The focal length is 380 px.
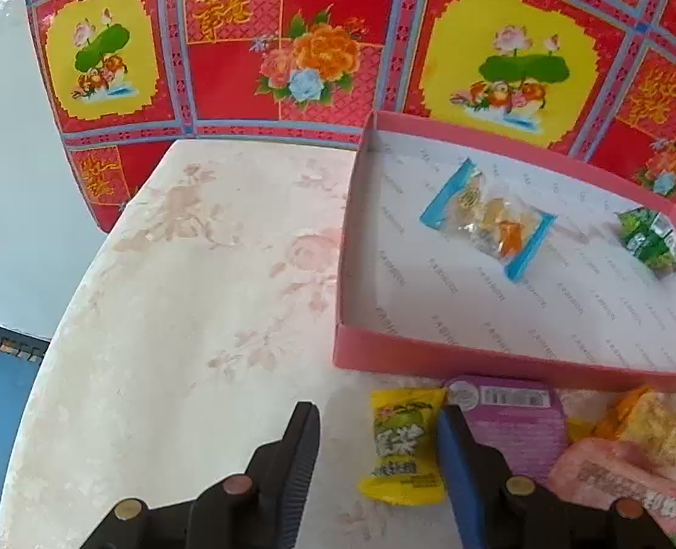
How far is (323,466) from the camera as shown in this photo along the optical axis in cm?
12.5

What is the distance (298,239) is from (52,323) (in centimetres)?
64.5

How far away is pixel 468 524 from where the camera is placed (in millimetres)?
67

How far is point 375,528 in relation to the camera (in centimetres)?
11.0

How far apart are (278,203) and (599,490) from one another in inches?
8.10

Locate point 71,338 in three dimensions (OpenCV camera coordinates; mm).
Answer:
(-130, 26, 147)

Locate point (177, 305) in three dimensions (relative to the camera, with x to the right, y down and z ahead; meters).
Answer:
(-0.076, 0.013, 0.164)

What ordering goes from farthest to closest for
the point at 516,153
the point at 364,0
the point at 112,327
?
the point at 516,153
the point at 364,0
the point at 112,327

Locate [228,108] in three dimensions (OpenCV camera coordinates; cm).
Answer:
(-8.0, -12.0, 24.4)

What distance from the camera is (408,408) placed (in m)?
0.116

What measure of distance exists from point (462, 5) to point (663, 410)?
0.238m

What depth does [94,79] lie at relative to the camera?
21.8cm

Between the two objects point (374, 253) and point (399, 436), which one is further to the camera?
point (374, 253)

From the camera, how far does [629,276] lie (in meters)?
0.202

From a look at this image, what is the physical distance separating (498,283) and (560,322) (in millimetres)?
41

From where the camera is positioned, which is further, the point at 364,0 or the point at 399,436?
the point at 364,0

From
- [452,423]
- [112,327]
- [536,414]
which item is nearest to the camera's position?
[452,423]

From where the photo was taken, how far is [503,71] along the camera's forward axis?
199 millimetres

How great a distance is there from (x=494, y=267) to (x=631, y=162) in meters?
0.169

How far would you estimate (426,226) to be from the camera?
0.678 feet

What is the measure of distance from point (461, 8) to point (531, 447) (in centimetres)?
23.2

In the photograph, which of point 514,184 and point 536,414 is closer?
point 536,414

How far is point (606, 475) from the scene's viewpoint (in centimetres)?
8.0
